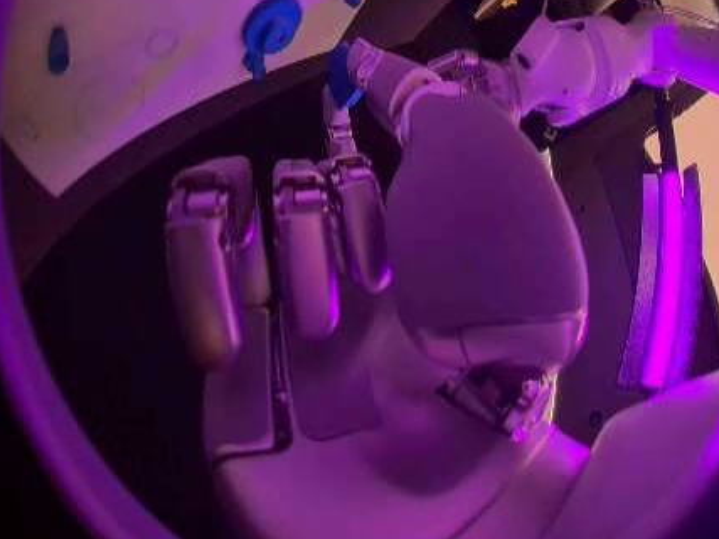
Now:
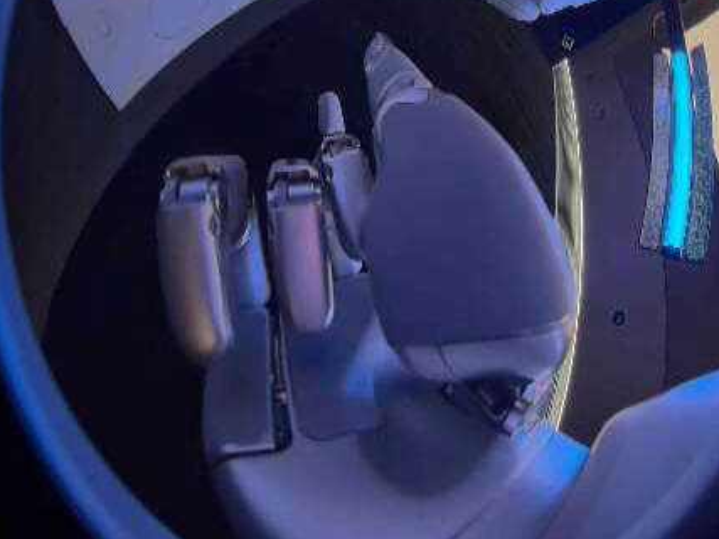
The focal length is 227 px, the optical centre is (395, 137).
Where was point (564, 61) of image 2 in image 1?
[543, 153]
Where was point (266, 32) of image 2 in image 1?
[224, 124]
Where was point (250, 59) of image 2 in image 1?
[201, 153]
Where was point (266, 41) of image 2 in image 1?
[223, 134]
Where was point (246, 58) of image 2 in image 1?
[198, 150]
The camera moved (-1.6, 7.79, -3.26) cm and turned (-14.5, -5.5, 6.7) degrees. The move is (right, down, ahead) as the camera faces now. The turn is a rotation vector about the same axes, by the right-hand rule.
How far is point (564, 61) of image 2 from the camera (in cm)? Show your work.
Match in image 1: (543, 153)
Lens distortion: too large to triangulate
Depth by eye ≈ 226.6 cm
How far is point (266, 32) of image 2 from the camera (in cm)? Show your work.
Match in image 1: (224, 124)
Lens distortion: too large to triangulate
Depth by eye ≈ 32.3 cm
